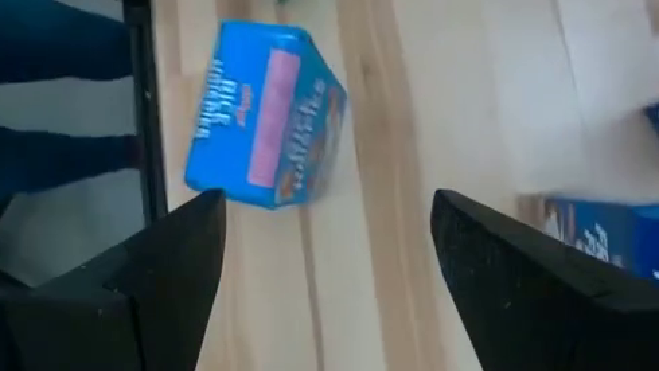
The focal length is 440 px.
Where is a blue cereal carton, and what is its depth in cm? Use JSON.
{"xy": [272, 110], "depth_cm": 17.0}
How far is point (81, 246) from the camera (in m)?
1.319
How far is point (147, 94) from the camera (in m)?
0.333
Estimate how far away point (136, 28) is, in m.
0.341
